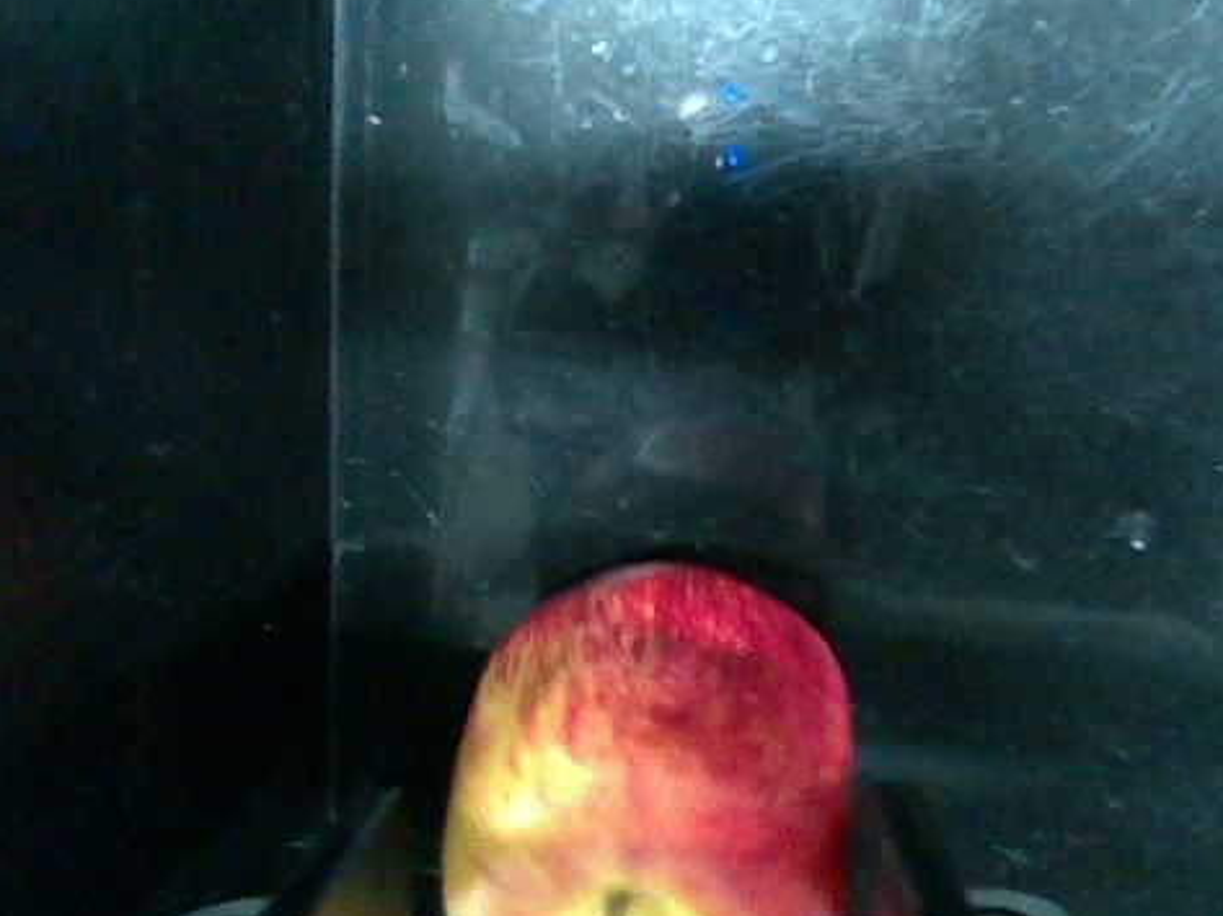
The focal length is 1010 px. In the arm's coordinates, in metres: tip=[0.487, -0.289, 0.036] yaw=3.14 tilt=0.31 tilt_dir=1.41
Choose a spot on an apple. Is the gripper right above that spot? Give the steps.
Apple: at (642, 808)
Spot straight below the gripper: (640, 825)
Error right in the image ≈ 0.004 m
Error up in the image ≈ 0.025 m
Image right, in the arm's axes = (cos(yaw), sin(yaw)) = (cos(3.14), sin(3.14)) = (-1.000, 0.002)
Image up, in the arm's axes = (-sin(yaw), cos(yaw)) = (-0.002, -1.000)
Move = error right × image right + error up × image up = 0.004 × (-1.000, 0.002) + 0.025 × (-0.002, -1.000) = (-0.004, -0.025) m
New position = tip + move = (0.487, -0.289) + (-0.004, -0.025) = (0.483, -0.314) m
Length of the move = √((-0.004)² + (-0.025)²) = 0.025 m
Lined up (within 0.02 m)? 0.025 ≥ 0.02, so no
